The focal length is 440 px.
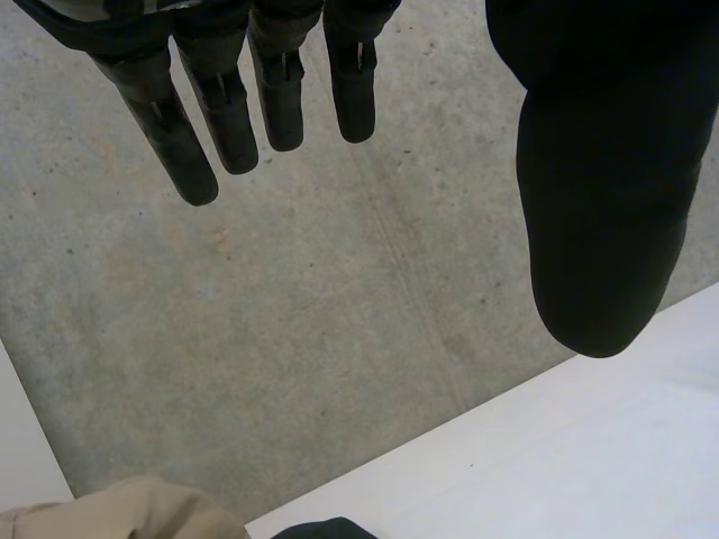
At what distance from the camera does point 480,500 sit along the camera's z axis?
0.479 metres

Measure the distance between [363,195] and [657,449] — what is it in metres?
0.493

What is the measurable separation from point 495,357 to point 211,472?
0.477 metres

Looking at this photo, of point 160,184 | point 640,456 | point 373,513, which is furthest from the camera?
point 160,184

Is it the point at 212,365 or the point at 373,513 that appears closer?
the point at 373,513

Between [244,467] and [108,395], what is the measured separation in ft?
0.729

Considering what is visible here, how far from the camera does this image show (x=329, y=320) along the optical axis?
684mm

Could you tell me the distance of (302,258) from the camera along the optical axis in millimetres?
679

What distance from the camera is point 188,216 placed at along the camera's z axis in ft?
2.137

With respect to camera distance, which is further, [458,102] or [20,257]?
[458,102]

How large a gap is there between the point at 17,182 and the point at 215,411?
0.428 m

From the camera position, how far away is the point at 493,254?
2.401 ft

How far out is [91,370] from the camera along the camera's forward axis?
0.625 meters

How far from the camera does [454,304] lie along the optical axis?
71.9 cm

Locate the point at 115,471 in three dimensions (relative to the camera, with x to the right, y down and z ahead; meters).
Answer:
(-0.352, 0.284, 0.627)

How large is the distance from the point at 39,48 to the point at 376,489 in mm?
778

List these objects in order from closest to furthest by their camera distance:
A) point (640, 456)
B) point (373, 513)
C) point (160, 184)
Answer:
1. point (640, 456)
2. point (373, 513)
3. point (160, 184)

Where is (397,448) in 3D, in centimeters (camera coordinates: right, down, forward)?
(5.7, 27.6, 69.2)

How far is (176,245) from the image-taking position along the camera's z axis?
2.127 ft

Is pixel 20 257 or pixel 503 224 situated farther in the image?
pixel 503 224

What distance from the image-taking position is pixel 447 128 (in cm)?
72.3

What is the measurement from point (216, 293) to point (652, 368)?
0.624 meters

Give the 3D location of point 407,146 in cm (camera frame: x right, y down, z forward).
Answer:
(7.5, -20.5, 71.1)
